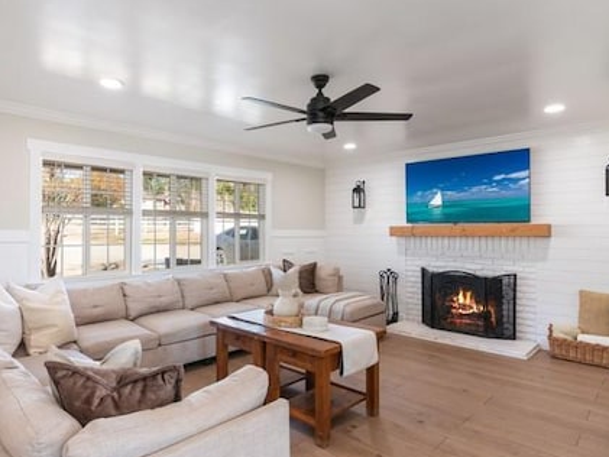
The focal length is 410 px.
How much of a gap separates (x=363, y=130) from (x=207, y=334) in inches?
110

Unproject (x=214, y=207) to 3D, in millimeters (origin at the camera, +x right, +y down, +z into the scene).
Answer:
(-1179, -270, 5196)

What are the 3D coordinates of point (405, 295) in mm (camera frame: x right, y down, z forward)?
(1406, 958, 5951)

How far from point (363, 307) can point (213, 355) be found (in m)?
1.93

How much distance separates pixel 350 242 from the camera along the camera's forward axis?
6584 mm

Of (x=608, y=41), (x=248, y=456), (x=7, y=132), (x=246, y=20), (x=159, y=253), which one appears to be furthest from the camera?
(x=159, y=253)

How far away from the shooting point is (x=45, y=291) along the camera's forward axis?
3132mm

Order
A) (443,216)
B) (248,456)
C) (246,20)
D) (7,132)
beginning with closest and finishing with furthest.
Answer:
(248,456), (246,20), (7,132), (443,216)

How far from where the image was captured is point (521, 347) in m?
4.74

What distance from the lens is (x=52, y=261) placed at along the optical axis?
3801 millimetres

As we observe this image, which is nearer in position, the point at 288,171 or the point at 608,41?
the point at 608,41

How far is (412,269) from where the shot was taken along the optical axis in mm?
5902

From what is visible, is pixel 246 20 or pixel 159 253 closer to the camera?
pixel 246 20

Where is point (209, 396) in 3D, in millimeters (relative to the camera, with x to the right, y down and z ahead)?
(-350, 610, 1445)

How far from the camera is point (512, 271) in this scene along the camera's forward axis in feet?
16.8

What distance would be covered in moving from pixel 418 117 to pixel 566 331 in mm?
2755

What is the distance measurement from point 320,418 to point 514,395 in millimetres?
1855

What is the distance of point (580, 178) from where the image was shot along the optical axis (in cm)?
471

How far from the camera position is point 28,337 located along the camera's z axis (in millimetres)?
2791

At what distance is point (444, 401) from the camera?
3.37 meters

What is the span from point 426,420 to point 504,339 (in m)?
2.49

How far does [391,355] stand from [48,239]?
12.2ft

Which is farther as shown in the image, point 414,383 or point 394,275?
point 394,275
